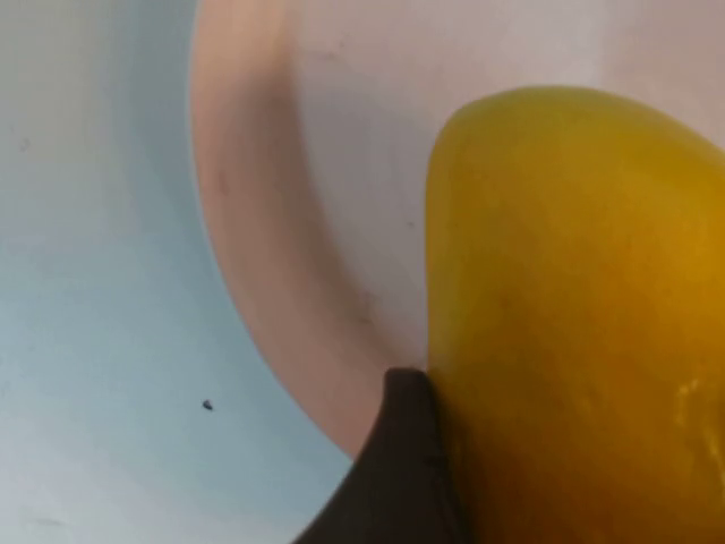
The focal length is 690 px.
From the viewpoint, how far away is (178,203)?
0.17 metres

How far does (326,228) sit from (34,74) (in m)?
0.08

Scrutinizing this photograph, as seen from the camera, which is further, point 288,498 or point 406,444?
point 288,498

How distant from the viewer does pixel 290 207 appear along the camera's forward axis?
16.4 centimetres

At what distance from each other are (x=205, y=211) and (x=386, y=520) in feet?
0.34

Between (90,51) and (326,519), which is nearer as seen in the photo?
(326,519)

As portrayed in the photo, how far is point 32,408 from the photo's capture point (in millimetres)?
197

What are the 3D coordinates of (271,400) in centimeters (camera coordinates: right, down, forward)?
(-2.3, 3.0, 18.5)

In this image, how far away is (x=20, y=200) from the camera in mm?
181

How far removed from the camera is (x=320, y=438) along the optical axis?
0.18 m

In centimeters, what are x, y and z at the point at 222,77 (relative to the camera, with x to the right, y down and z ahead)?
(-3.0, -4.6, 15.0)

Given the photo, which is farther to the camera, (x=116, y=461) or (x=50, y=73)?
(x=116, y=461)

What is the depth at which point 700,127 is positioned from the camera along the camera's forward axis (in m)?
0.15

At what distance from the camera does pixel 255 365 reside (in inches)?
7.19

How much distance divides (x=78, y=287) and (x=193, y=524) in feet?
0.24

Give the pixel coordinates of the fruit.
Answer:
(578,319)

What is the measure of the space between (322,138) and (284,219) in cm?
2.1

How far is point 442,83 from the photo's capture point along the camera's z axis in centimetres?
15.6
